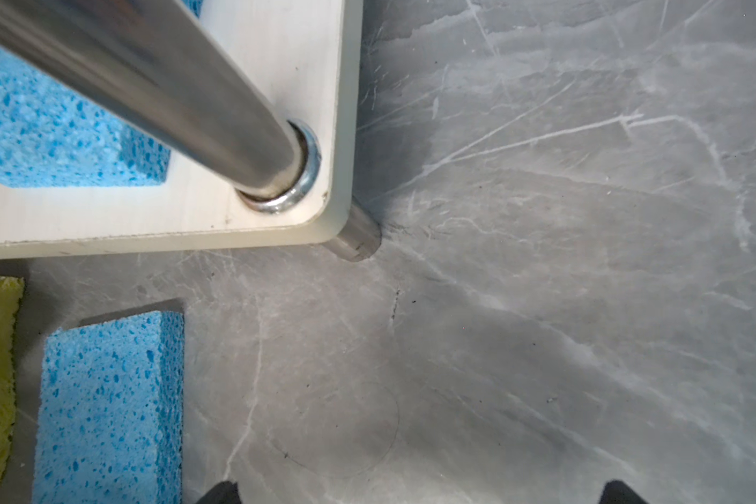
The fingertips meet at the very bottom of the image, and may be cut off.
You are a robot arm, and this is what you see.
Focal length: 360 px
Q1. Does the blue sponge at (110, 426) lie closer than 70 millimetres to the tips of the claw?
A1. No.

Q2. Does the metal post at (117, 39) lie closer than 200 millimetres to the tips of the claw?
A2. Yes.

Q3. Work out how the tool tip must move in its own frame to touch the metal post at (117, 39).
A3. Left 53 millimetres, up 96 millimetres, forward 14 millimetres.

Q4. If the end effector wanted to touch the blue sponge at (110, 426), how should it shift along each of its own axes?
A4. Left 154 millimetres, down 48 millimetres, forward 72 millimetres.

